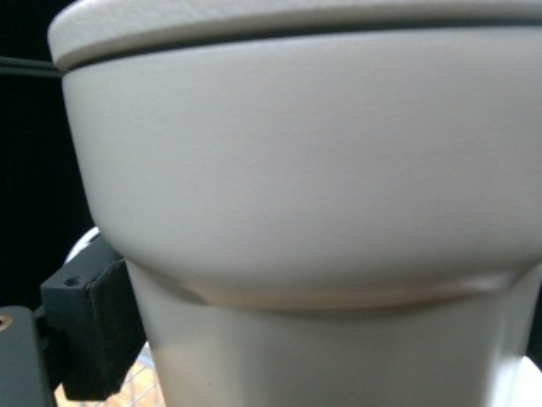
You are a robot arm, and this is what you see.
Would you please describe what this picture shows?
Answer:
A close-up of a large, smooth, pale grey rounded object with a rim at the top and a narrower lower part, with a dark gripper part beside it on the left.
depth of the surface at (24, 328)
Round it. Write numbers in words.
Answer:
Seven centimetres.
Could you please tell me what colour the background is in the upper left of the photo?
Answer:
Black
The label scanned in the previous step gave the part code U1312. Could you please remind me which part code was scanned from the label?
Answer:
U1312
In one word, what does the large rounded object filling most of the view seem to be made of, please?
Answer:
Plastic
